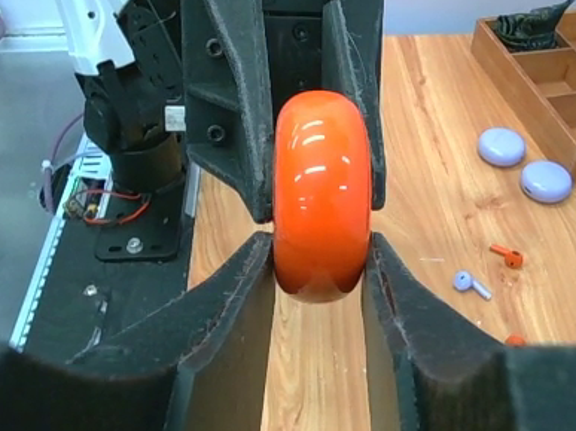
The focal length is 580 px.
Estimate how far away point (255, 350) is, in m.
0.107
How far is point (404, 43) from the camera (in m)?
0.780
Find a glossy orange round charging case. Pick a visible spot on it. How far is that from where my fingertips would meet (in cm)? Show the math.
Where the fingertips would meet: at (318, 246), depth ≈ 14.9 cm
Glossy orange round charging case: at (323, 155), depth ≈ 11.6 cm
Ahead = object depth - fingertip depth = 11.6 - 14.9 = -3.3 cm
Right of the fingertips ≈ 0.2 cm
Down from the fingertips ≈ -2.3 cm
Straight-line distance = sqrt(ahead^2 + right^2 + down^2) = sqrt((-3.3)^2 + 0.2^2 + (-2.3)^2) = 4.0 cm
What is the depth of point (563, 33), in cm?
75.9
